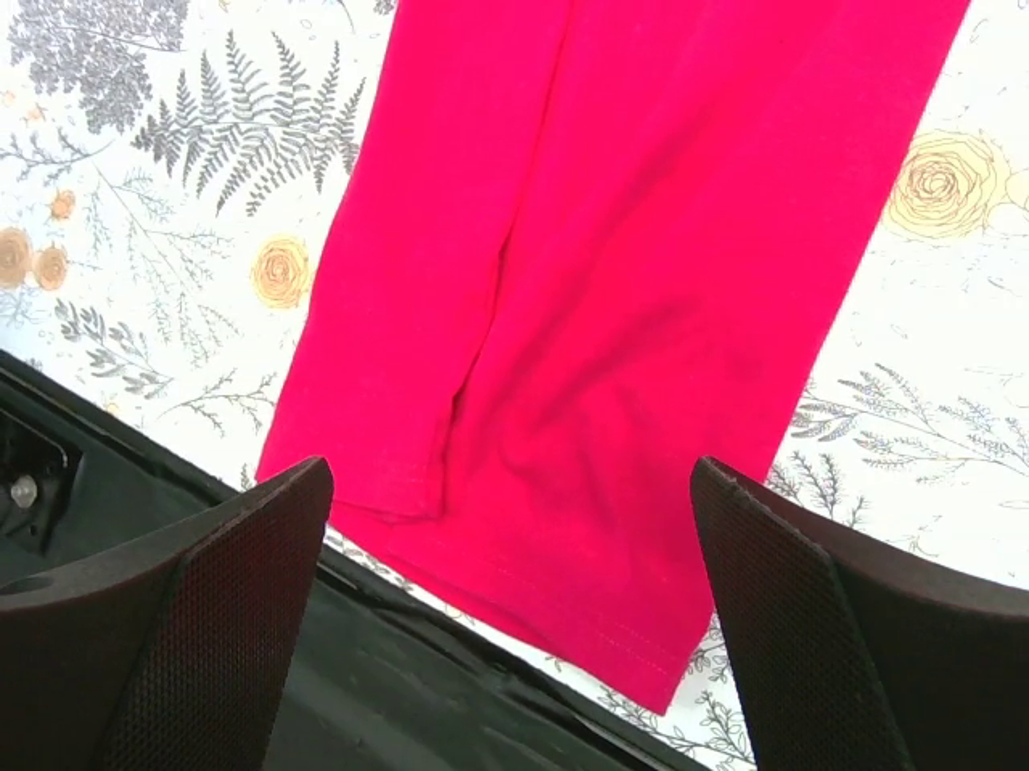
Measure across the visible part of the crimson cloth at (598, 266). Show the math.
True size ~ 21.7 cm
Opposite edges: (357, 166), (814, 357)
Apparent size = sqrt((814 - 357)**2 + (357 - 166)**2) = 495 px
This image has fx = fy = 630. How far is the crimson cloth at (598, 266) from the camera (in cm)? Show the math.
Distance = focal length * true size / apparent size = 630 * 21.7 / 495 = 27.6 cm
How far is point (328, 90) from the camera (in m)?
0.316
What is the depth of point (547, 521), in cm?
26.2
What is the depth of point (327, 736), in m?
0.303
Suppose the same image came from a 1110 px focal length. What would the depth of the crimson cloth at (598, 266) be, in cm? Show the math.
Distance = focal length * true size / apparent size = 1110 * 21.7 / 495 = 48.7 cm
